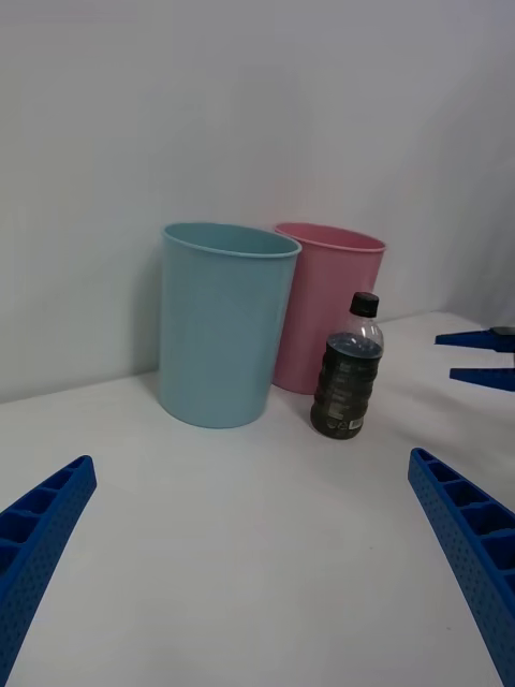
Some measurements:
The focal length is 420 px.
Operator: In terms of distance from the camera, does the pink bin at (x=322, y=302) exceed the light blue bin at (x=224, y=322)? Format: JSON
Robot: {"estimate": true}
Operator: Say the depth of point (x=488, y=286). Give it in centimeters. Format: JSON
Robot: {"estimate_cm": 111.4}
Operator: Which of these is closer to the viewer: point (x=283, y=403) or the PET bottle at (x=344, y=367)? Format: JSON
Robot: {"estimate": "PET bottle at (x=344, y=367)"}
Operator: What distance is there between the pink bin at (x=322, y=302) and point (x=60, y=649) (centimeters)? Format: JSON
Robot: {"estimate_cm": 43.3}
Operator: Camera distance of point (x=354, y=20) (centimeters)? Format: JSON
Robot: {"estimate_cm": 58.2}
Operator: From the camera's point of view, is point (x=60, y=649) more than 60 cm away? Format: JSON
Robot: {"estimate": false}
